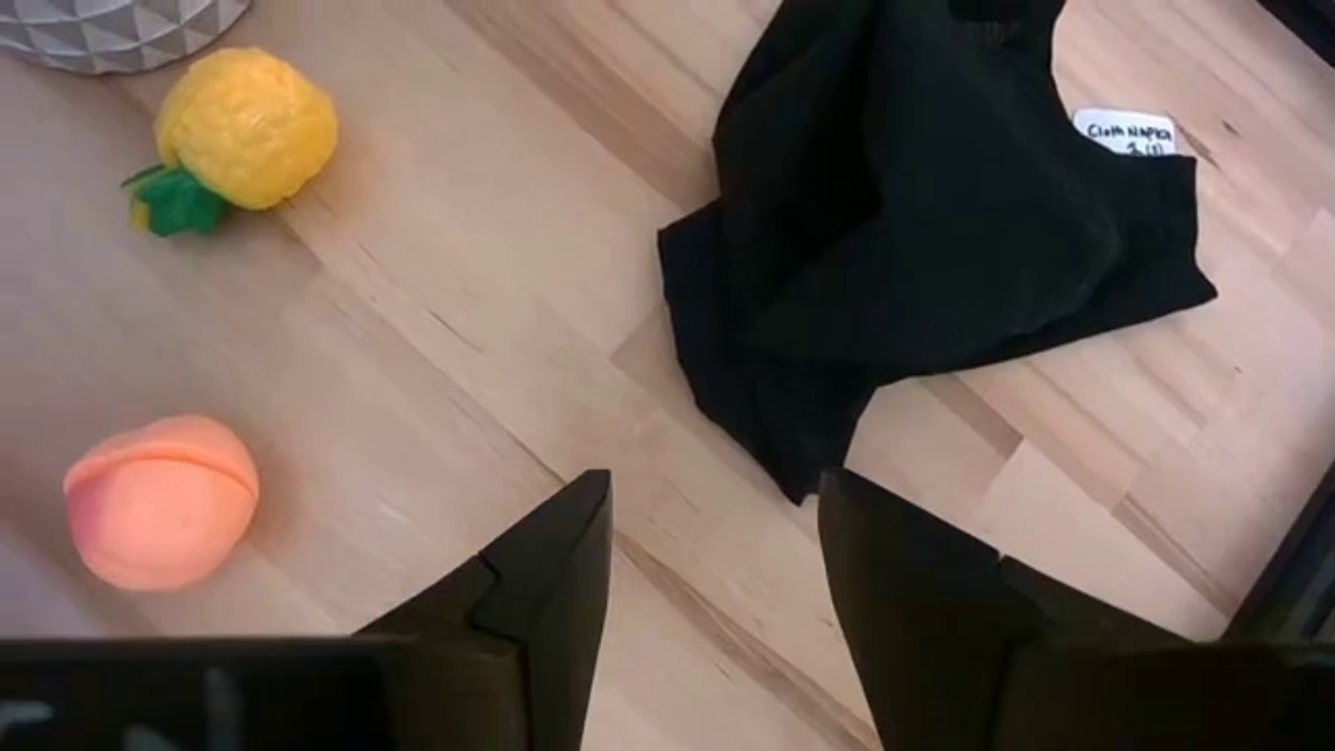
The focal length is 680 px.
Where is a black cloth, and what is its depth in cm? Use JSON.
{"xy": [941, 209], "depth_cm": 21.4}
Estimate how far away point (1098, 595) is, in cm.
27.8
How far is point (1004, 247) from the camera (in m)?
0.227
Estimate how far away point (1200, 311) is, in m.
0.300
